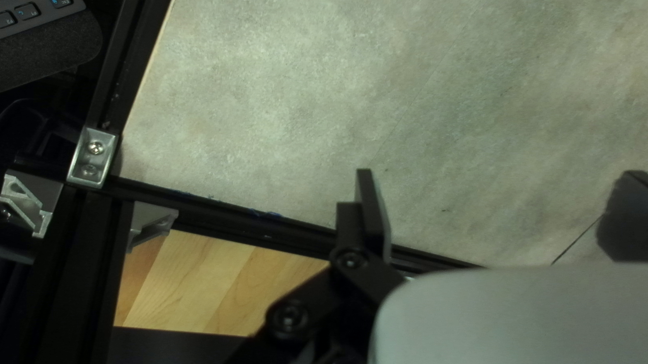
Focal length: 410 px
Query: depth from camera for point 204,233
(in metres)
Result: Maybe 0.293m.
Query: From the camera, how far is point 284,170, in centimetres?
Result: Roughly 30.4cm.
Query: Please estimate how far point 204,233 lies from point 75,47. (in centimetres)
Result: I get 22.3cm.
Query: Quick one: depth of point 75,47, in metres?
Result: Its depth is about 0.366m.
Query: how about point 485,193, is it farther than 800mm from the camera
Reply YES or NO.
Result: NO.
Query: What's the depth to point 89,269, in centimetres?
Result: It's 20.8cm away.
